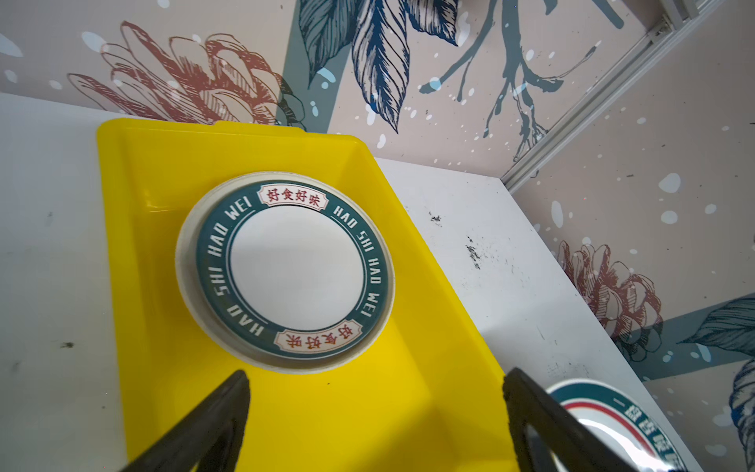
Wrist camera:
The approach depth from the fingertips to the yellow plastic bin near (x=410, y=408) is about 0.107 m.
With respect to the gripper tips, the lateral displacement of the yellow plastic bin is 0.038 m to the right.
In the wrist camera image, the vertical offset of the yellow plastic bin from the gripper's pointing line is 0.191 m down.
